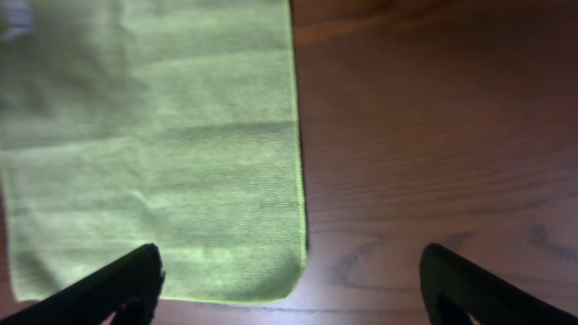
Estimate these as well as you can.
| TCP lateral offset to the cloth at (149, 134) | 0.131 m to the left |
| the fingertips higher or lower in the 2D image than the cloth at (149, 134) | lower |
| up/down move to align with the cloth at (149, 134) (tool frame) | 0.021 m down |
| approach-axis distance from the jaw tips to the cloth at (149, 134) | 0.190 m |
